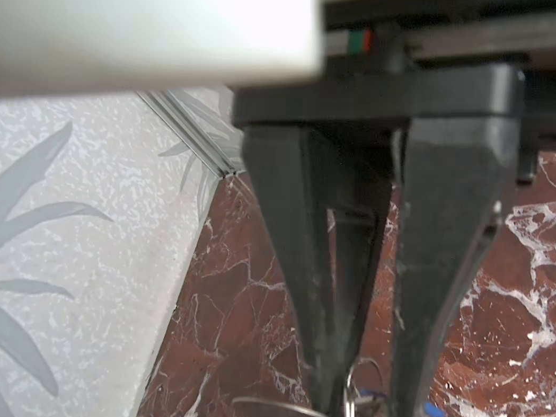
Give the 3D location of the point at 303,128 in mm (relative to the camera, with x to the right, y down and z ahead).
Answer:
(7, -19, 92)

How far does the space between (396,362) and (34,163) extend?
23.96 inches

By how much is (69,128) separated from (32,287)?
22.8 cm

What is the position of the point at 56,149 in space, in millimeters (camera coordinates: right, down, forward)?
(-308, -77, 601)

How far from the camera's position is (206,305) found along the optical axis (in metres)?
0.586

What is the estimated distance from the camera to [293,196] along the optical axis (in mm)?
94

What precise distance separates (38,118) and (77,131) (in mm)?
49

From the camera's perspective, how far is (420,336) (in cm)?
7.7

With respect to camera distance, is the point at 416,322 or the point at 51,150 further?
the point at 51,150

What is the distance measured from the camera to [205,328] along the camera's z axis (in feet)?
1.830

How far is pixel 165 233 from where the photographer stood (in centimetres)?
71.0

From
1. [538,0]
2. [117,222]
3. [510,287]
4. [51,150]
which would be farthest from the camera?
[117,222]

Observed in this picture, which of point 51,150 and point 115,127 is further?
point 115,127

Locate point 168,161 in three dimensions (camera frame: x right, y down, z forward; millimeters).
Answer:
(-201, -82, 760)

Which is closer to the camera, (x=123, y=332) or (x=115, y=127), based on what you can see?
(x=123, y=332)

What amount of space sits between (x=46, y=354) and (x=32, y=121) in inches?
11.72

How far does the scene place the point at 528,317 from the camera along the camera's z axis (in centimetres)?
30.0

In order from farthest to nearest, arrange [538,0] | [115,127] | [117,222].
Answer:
[115,127] → [117,222] → [538,0]

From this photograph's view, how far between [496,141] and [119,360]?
625 millimetres

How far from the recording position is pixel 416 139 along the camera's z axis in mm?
72

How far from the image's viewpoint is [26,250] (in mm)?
536

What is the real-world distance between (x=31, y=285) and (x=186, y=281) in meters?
0.203

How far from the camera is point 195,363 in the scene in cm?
52.7
